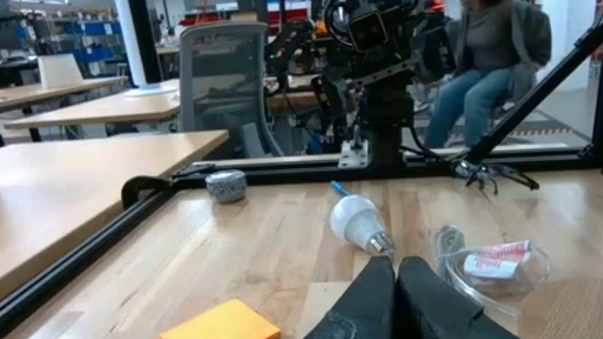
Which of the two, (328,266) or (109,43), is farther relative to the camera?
(109,43)

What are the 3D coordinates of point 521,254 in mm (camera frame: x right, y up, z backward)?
(208, -80, -396)

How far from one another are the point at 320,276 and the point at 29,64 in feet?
13.847

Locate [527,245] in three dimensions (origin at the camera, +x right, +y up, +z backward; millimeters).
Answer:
(219, -73, -405)

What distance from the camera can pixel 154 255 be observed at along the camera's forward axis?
56.4 centimetres

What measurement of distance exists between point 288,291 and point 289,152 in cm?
190.9

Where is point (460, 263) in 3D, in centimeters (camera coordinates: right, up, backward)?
(15.6, -9.2, -41.7)

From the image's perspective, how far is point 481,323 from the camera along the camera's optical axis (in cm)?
6.6

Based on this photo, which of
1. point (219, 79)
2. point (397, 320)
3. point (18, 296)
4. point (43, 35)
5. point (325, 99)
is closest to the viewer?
point (397, 320)

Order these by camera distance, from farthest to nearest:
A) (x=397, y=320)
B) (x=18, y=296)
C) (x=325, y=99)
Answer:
1. (x=325, y=99)
2. (x=18, y=296)
3. (x=397, y=320)

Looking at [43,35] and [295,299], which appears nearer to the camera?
[295,299]

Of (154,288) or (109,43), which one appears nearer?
(154,288)

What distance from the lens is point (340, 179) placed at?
2.494 feet

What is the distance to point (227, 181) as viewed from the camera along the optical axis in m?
0.712

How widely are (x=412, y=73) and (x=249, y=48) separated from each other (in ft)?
4.379

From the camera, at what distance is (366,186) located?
2.362 ft

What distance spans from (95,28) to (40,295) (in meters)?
4.722

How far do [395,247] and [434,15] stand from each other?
30.5cm

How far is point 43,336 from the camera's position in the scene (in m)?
0.425

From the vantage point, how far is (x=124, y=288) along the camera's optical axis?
49.2 centimetres

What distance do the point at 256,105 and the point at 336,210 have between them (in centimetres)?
142.1

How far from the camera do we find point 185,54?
1.583 metres

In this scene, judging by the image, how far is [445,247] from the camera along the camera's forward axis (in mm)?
443
